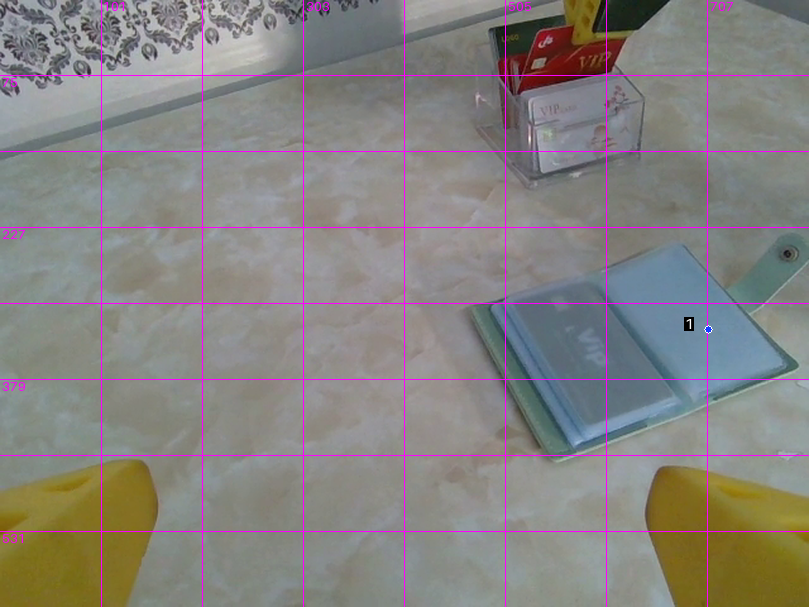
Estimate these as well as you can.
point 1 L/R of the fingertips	right
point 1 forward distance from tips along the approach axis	18 cm
